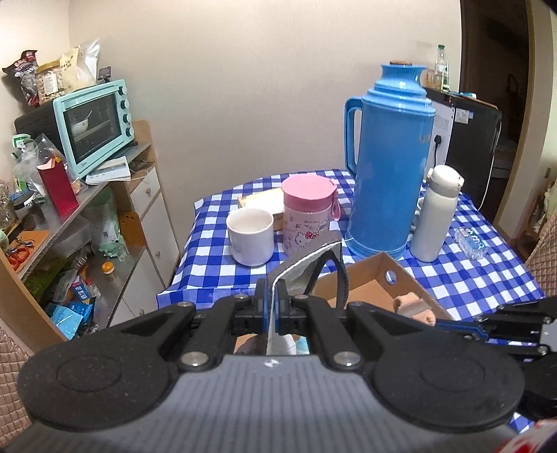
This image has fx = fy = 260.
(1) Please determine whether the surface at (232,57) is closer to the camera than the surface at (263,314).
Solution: Nope.
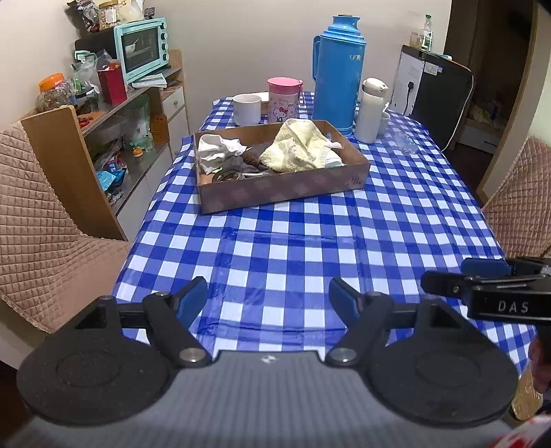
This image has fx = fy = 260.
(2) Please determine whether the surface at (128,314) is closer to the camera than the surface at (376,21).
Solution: Yep.
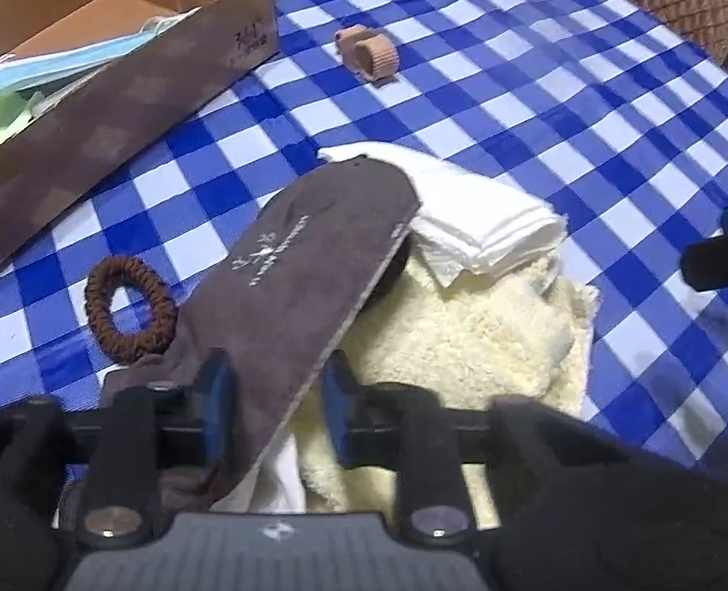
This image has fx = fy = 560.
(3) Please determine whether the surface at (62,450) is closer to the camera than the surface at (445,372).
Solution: Yep.
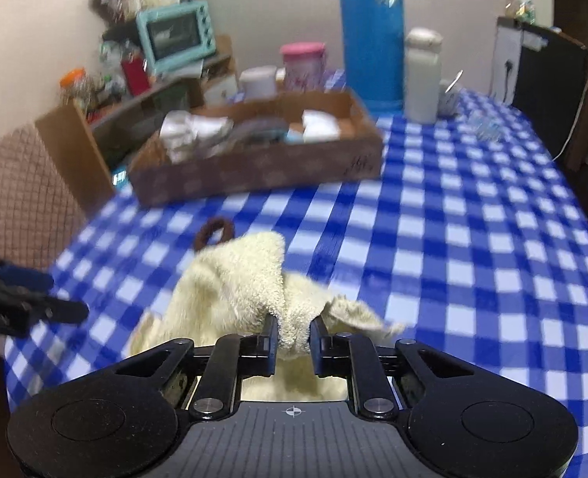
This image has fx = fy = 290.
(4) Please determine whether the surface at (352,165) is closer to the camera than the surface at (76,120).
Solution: Yep.
